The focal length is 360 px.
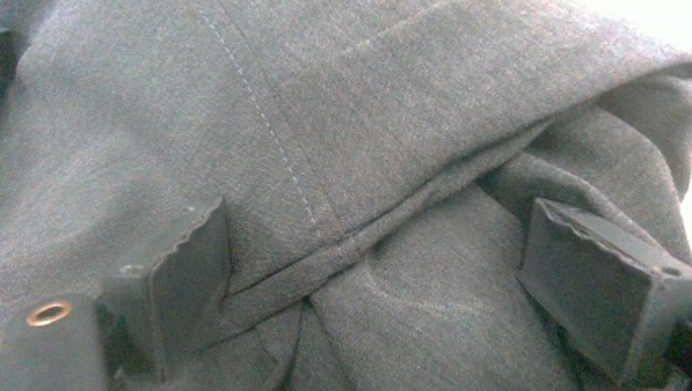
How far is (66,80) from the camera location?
119 millimetres

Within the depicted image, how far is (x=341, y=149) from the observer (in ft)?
0.28

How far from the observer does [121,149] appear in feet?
0.35

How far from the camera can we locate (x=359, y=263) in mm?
86

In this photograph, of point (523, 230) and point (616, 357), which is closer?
point (616, 357)

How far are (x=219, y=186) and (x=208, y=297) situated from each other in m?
0.03

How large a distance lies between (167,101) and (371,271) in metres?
0.07

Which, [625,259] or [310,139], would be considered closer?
[625,259]

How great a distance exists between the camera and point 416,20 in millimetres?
89

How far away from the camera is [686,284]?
0.06m

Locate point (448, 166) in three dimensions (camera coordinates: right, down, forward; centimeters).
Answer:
(2.5, -0.7, 8.6)

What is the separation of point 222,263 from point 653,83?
11.4cm

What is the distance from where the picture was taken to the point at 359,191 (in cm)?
8.4

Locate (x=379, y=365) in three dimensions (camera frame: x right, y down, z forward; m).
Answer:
(0.008, 0.038, 0.078)

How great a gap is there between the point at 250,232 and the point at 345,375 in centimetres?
4.1

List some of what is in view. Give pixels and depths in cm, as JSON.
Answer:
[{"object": "cloth", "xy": [327, 98], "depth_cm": 8.9}]

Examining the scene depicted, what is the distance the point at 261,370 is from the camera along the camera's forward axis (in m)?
0.09
